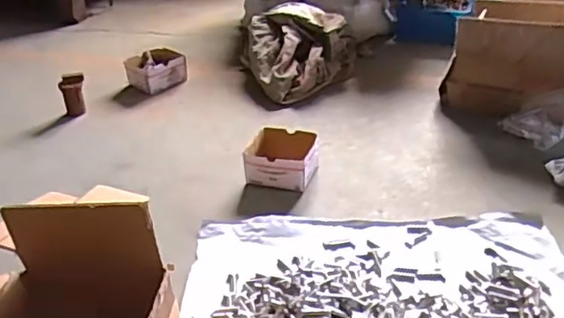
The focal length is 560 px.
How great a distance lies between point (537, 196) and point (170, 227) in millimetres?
823

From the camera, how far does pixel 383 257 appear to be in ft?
3.649

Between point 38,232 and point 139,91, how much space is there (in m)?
1.097

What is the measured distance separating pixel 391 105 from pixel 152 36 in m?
1.025

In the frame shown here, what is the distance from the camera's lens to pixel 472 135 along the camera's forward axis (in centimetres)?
155.1

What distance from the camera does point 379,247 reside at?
1137 mm

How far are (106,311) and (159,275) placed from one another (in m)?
0.123

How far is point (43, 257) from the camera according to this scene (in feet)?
2.811

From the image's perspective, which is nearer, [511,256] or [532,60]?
[511,256]

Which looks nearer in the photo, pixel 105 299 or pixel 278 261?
pixel 105 299

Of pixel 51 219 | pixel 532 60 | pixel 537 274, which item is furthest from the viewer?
pixel 532 60

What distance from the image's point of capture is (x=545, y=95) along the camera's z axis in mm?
1477

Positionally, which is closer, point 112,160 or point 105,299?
point 105,299

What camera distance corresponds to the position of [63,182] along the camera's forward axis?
140.5cm

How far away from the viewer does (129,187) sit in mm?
1371

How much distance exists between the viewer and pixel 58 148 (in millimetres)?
1552

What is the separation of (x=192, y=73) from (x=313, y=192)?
0.840 meters

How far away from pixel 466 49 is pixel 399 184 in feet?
1.610

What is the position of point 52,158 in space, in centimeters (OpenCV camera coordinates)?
(-61.1, -0.1, 150.5)

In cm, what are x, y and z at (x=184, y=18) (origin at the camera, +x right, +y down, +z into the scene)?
(-41.2, -58.9, 237.7)

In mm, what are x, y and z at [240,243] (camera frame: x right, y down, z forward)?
(-86, 175, 1173)

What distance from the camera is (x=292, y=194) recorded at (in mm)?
1321

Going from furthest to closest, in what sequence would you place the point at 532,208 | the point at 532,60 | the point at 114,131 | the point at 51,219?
the point at 114,131
the point at 532,60
the point at 532,208
the point at 51,219
